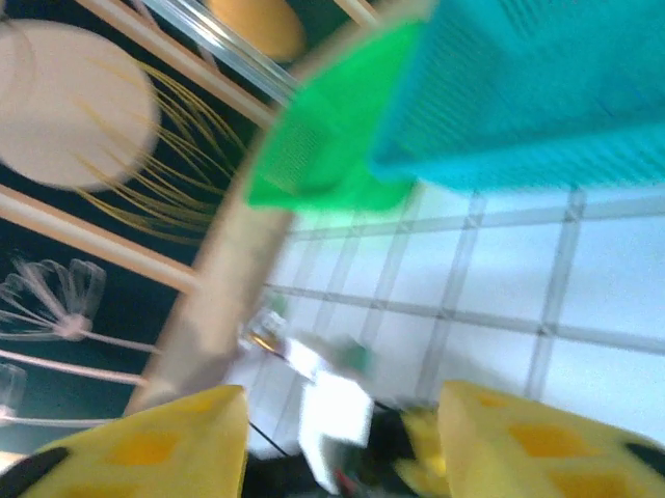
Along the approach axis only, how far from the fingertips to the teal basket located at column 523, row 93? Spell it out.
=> Forty centimetres
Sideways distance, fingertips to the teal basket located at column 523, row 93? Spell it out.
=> Right by twenty centimetres
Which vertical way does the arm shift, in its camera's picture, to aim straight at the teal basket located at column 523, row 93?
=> Up
